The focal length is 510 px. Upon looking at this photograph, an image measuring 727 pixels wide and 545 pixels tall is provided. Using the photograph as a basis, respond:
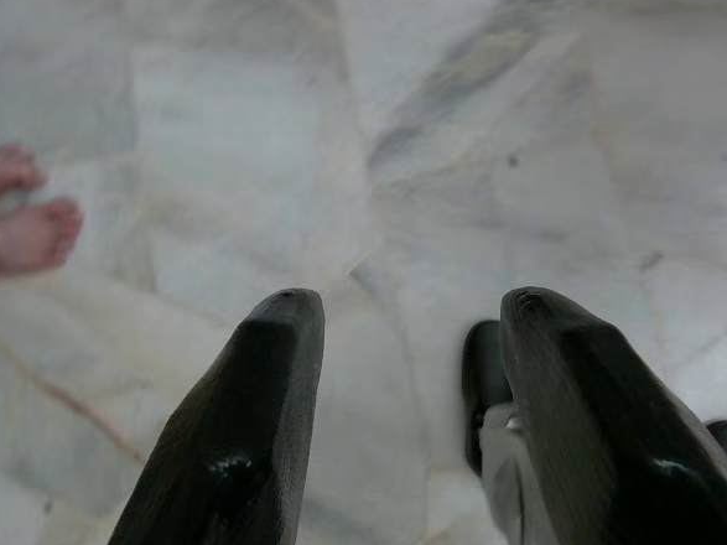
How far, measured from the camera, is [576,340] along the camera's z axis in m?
0.07

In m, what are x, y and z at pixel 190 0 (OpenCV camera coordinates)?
(-0.285, -0.447, 0.824)

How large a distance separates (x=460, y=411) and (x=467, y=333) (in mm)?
103

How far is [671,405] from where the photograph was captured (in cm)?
6.2

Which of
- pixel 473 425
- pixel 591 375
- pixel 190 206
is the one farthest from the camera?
pixel 190 206

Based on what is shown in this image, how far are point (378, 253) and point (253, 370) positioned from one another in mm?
629

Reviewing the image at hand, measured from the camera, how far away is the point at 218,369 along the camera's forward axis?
2.70 inches

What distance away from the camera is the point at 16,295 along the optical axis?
2.633ft

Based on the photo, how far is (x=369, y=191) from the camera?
0.70m

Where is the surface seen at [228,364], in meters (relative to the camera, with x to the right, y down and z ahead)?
(-0.018, 0.012, 0.068)

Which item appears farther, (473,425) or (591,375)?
(473,425)

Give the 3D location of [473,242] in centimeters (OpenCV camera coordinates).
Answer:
(15.0, -4.2, 68.1)

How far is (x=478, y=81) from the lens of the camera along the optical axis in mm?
708

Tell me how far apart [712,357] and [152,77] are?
2.995ft

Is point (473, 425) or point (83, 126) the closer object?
point (473, 425)

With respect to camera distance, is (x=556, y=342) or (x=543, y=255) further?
(x=543, y=255)

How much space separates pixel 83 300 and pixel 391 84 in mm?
565

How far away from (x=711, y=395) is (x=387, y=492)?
0.43 meters

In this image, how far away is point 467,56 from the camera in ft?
2.34

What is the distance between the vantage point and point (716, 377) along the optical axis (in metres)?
0.62

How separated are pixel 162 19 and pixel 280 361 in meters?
0.93

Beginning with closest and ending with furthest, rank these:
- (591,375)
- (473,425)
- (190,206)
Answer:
1. (591,375)
2. (473,425)
3. (190,206)

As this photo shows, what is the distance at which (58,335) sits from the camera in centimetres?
77.7
